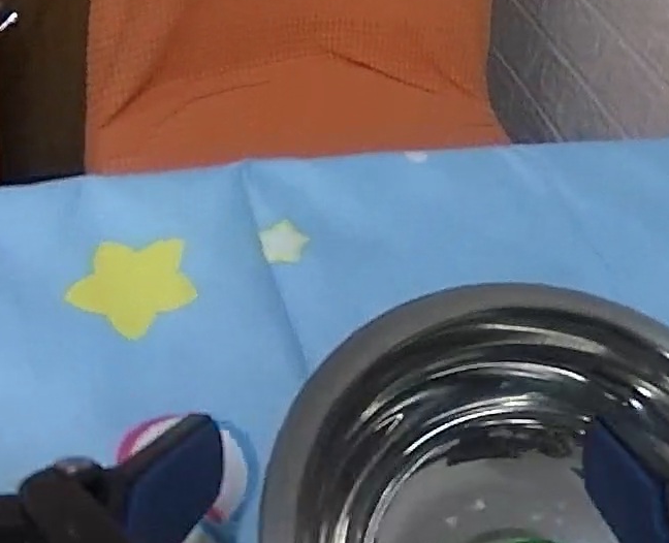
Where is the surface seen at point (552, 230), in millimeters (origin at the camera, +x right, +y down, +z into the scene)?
(82, -15, 281)

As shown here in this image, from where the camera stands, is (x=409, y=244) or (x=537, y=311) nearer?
(x=537, y=311)

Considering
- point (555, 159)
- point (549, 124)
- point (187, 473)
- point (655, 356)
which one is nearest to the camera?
point (187, 473)

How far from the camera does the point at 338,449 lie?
0.513 feet

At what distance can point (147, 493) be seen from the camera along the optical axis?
0.115 meters

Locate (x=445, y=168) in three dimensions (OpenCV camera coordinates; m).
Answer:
(0.042, -0.039, 0.291)

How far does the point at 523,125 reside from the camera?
918 mm

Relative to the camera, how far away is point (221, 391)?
210mm

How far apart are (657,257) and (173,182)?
0.185 meters

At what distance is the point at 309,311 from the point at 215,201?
5.2cm

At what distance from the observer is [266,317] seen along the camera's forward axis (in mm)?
230

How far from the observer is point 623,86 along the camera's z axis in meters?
0.739

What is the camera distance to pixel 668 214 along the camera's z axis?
0.993 feet

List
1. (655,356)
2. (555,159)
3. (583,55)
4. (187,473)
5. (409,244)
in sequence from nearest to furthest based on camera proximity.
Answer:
(187,473) → (655,356) → (409,244) → (555,159) → (583,55)

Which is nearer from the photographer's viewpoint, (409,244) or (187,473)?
(187,473)

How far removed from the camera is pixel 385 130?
2.330 feet

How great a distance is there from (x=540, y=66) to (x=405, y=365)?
2.538 feet

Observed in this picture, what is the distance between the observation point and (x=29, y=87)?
2.663 feet

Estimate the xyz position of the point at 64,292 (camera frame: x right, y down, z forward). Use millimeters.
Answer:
(-81, 7, 220)

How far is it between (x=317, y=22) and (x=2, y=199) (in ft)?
1.681

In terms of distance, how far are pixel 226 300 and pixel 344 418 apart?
0.081 metres

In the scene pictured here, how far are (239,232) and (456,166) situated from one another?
9.5cm
